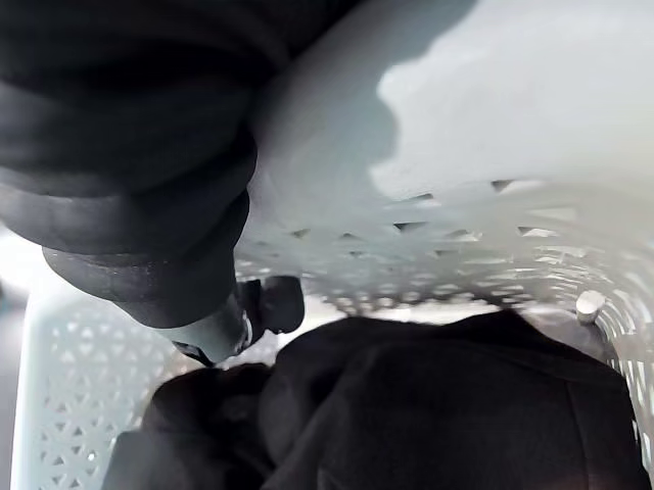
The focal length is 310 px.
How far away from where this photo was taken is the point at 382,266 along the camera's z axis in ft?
0.369

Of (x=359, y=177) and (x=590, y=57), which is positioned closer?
(x=590, y=57)

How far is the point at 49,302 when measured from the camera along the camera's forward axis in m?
0.149

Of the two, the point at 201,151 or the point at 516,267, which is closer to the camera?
the point at 201,151

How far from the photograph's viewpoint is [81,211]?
5.3 cm

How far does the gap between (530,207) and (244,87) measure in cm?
6.7

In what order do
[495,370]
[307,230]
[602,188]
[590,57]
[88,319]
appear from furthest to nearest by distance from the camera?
1. [88,319]
2. [495,370]
3. [307,230]
4. [602,188]
5. [590,57]

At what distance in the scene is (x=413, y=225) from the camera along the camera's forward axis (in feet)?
0.265

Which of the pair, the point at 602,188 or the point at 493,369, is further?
the point at 493,369

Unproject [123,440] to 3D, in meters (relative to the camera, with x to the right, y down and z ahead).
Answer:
(-0.092, 0.087, 0.145)

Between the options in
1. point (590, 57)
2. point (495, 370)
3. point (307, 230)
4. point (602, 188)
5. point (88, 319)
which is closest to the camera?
point (590, 57)

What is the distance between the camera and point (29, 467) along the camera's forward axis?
0.454ft

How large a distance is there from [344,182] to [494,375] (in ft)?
0.350

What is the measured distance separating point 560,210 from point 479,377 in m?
0.080

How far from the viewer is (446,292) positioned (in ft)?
0.453

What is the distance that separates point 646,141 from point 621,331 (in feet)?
0.362

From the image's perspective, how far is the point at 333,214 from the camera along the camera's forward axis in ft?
0.259

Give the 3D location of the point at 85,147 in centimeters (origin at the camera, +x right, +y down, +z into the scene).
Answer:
(-3.2, -1.5, 4.3)

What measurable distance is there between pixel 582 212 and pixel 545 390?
0.083 metres

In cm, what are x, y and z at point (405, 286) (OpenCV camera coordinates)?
(3.7, 1.3, 13.2)

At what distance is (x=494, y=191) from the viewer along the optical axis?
0.067 metres

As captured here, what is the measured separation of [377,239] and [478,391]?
0.081 meters

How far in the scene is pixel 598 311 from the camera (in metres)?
0.133
